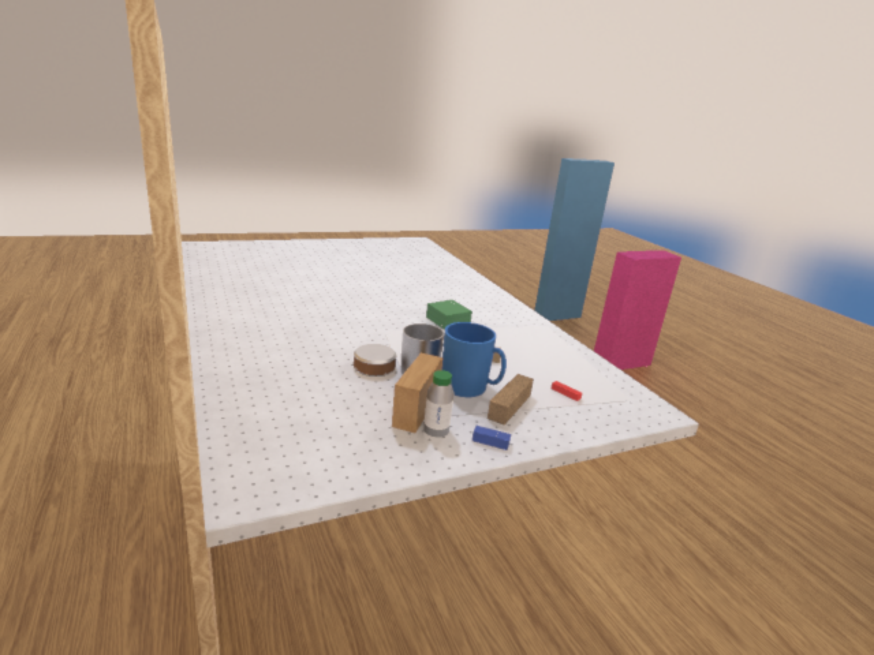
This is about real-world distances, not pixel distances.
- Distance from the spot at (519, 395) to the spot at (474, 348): 0.12 m
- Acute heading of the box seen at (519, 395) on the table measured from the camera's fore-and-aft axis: 28°
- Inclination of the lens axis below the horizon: 24°
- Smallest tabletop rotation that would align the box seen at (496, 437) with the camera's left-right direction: 18°
